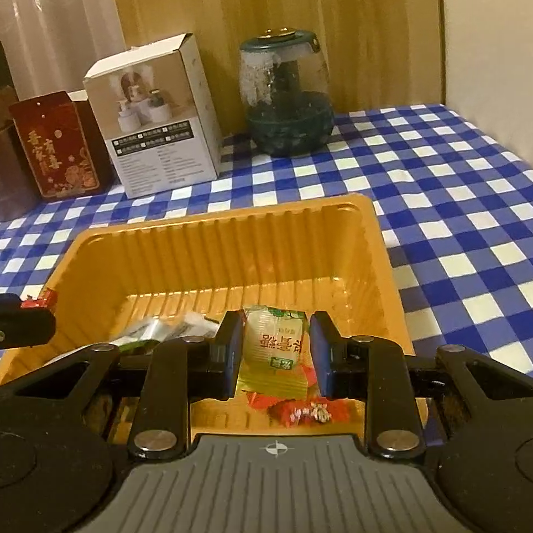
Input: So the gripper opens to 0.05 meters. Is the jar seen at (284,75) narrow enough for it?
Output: no
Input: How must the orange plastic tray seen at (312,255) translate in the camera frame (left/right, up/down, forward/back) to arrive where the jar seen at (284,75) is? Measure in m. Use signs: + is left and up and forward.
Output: +0.020, +0.214, +0.151
